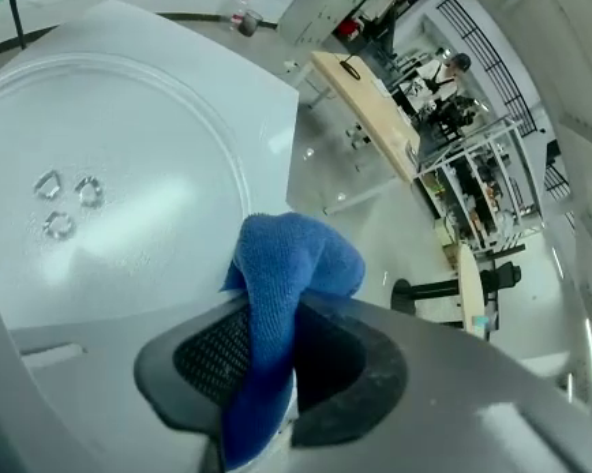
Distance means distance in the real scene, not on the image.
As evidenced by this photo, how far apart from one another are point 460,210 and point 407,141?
296.2 cm

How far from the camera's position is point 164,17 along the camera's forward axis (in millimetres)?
956

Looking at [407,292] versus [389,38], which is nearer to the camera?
[389,38]

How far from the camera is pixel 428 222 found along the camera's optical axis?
9.888 ft

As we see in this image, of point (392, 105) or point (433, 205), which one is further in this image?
point (433, 205)

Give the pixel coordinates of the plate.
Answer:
[75, 192]

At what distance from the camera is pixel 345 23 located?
233.2 centimetres

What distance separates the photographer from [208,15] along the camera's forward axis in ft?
3.991

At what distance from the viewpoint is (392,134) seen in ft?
3.676

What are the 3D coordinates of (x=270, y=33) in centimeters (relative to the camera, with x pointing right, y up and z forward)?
(-28.4, 259.1, 180.8)

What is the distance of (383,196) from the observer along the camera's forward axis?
2317 mm

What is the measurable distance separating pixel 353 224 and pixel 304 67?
137.5cm

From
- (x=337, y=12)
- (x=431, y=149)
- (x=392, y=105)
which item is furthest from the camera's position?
(x=431, y=149)

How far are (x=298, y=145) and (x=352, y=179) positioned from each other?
0.700m

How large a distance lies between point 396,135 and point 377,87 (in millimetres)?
588

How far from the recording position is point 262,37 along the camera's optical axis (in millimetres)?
1708

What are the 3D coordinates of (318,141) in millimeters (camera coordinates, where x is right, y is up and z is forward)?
(233, 917, 1835)

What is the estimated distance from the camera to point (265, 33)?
5.738 feet
